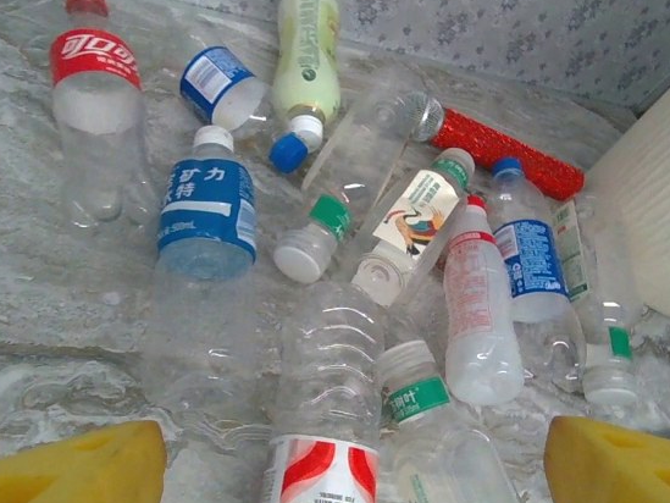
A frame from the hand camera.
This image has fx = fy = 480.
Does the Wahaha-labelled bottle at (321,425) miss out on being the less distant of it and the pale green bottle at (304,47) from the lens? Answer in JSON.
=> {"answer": "no"}
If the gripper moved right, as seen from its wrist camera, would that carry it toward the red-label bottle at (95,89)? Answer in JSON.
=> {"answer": "no"}
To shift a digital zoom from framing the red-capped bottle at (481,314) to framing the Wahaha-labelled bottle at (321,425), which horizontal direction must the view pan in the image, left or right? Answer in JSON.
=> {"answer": "left"}
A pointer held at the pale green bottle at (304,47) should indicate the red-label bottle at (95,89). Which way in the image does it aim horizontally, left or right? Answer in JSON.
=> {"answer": "left"}
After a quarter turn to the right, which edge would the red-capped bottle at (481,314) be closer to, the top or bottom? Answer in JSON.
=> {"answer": "bottom"}
